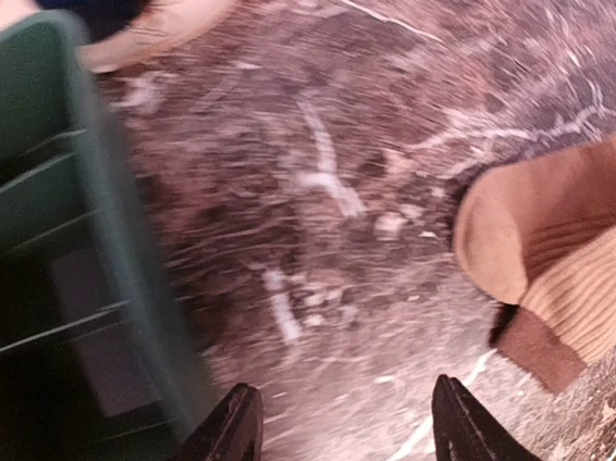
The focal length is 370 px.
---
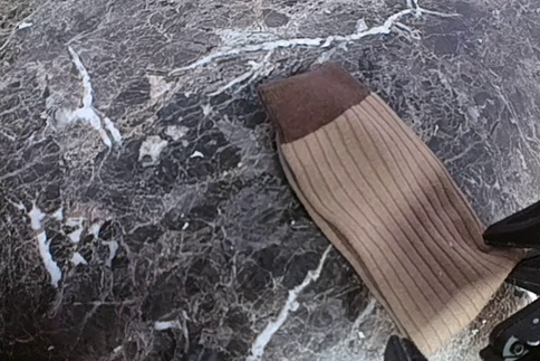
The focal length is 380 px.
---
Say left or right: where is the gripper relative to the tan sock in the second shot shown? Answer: left
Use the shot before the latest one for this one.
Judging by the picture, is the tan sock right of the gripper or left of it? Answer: right
